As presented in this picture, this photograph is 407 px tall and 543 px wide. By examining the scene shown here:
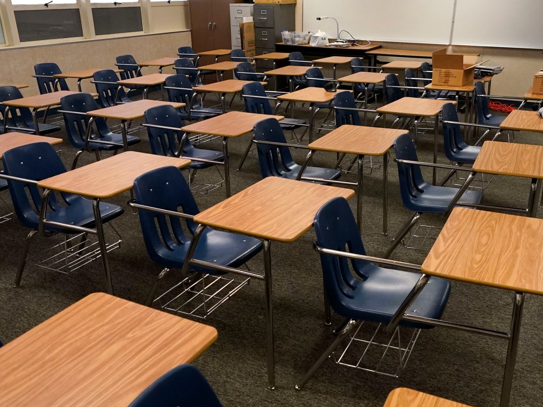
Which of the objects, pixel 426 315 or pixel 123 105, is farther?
pixel 123 105

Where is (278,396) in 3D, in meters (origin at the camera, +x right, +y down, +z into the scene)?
(0.04, 0.91, 2.37)

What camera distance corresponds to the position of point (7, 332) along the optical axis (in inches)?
115

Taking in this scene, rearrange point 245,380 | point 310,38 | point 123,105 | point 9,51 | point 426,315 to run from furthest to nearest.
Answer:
point 310,38, point 9,51, point 123,105, point 245,380, point 426,315

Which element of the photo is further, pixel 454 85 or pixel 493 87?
pixel 493 87

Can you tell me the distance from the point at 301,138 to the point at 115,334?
16.4 feet

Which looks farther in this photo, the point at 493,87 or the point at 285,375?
the point at 493,87

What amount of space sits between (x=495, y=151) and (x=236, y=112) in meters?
2.31

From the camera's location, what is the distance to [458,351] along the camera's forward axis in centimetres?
262

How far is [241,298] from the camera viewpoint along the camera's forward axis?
319 cm

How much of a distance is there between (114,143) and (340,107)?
81.8 inches

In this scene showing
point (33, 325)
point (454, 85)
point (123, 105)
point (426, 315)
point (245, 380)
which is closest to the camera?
point (426, 315)

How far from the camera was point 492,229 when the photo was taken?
7.09 ft

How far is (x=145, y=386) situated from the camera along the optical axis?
1302 millimetres

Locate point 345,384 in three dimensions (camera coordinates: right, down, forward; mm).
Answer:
(364, 879, 2419)

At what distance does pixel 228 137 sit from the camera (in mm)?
3909

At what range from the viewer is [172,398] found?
3.91 feet

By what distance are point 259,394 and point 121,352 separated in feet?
3.73

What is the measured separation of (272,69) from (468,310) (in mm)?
7016

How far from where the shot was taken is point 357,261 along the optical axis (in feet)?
8.41

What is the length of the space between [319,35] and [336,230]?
776 cm

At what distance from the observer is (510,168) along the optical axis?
119 inches

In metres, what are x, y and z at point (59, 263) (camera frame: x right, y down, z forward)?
(-1.47, 0.43, 3.69)
